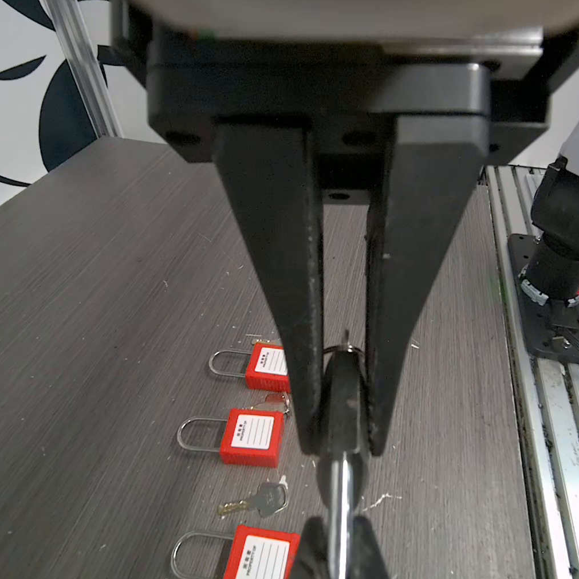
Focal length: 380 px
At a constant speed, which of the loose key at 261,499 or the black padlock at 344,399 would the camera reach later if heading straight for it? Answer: the loose key
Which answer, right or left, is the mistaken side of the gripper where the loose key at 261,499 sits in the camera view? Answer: right
